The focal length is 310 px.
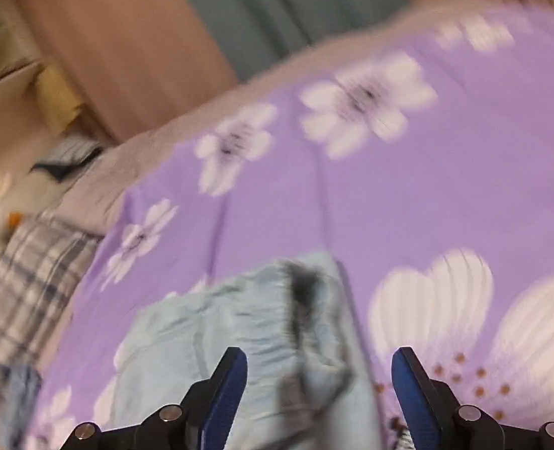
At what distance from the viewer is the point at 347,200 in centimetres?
31.7

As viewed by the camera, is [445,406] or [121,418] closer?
[445,406]

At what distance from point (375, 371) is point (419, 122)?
1.083ft

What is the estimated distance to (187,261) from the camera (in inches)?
16.91

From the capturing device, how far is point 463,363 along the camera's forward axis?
12.7cm

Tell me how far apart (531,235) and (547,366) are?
0.287 feet

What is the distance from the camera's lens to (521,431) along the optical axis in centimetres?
4.7

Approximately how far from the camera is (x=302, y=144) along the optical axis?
0.468 meters

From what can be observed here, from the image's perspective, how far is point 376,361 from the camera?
0.528 feet

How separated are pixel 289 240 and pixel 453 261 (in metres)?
0.175

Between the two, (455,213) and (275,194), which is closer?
(455,213)

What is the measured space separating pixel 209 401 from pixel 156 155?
47.65 inches

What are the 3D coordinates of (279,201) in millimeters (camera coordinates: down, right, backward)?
(-30, 3, -399)

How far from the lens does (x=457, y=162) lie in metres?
0.260

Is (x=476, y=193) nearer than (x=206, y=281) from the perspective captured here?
Yes

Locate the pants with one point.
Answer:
(261, 371)

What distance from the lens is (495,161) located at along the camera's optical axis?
9.11 inches

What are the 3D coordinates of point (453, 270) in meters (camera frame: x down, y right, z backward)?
(0.026, 0.109, -0.170)
